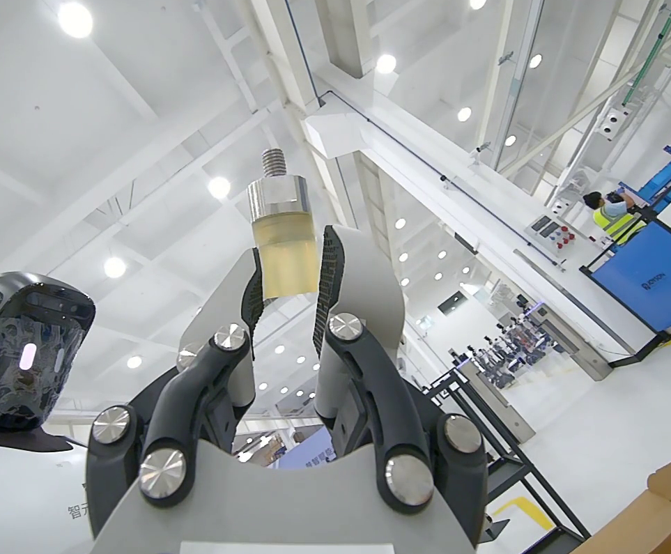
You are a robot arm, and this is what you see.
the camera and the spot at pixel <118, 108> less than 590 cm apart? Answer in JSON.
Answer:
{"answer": true}
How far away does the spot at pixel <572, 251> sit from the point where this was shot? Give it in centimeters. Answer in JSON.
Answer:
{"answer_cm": 386.5}
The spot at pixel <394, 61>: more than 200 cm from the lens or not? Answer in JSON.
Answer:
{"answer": true}
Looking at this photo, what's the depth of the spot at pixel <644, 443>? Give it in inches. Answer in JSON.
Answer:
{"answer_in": 93.6}
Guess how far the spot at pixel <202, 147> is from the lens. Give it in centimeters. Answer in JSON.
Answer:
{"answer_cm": 347.1}
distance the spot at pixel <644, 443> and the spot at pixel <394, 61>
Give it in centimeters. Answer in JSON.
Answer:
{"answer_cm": 418.3}
